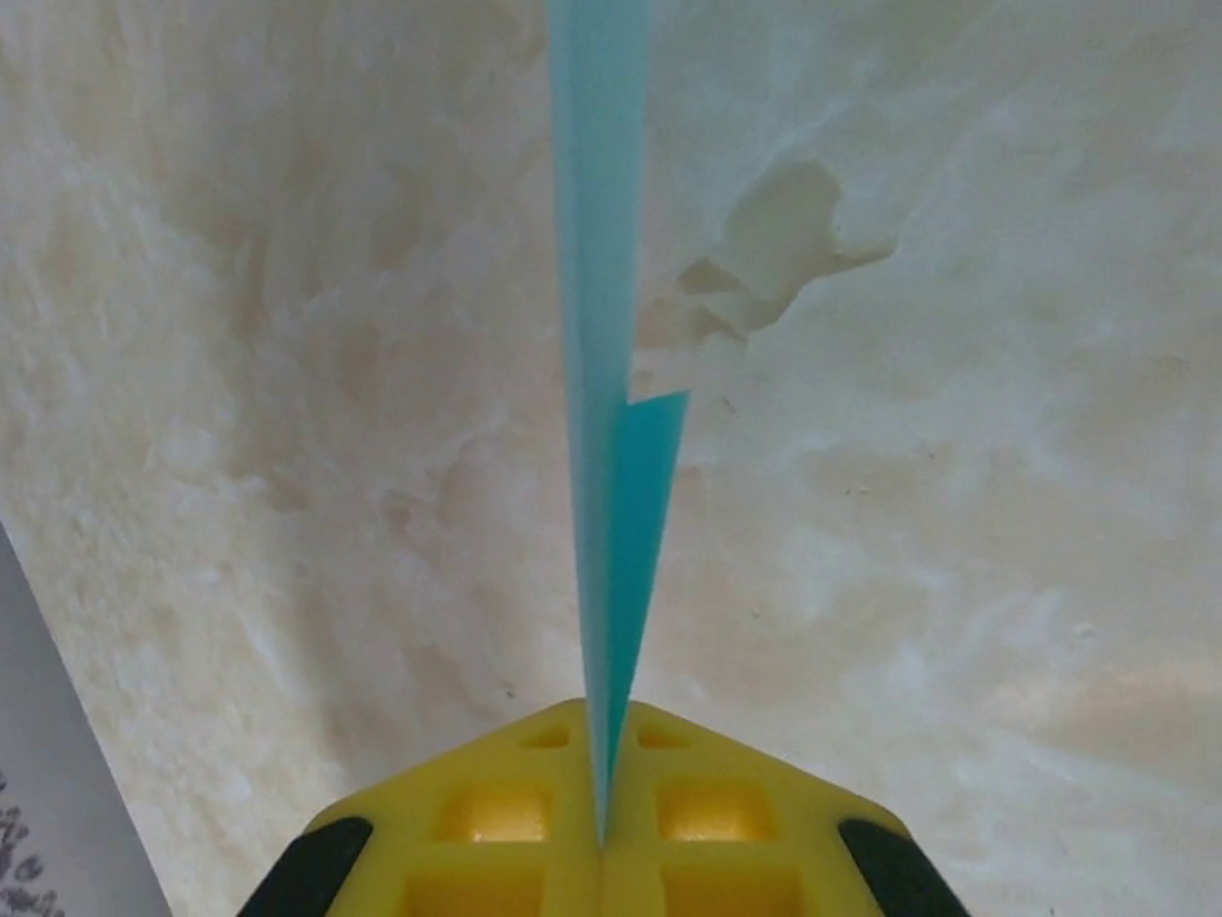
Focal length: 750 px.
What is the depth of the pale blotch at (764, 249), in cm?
15.9
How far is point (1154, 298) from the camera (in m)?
0.125
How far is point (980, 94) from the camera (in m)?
0.131
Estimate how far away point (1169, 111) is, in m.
0.118
